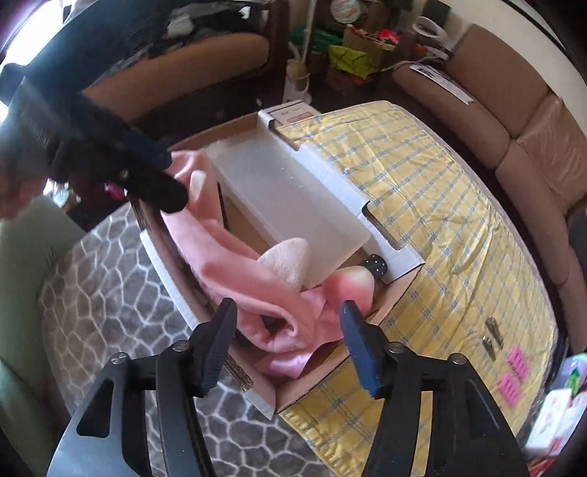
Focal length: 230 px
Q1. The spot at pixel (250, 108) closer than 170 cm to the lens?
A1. yep

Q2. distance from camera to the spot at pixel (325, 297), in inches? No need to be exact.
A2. approx. 8 in

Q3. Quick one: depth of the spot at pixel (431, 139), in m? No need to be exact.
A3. approx. 0.38 m

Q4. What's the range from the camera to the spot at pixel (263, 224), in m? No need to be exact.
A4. approx. 0.21 m

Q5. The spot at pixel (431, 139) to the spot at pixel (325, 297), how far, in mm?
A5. approx. 429 mm

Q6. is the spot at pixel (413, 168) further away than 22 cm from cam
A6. yep

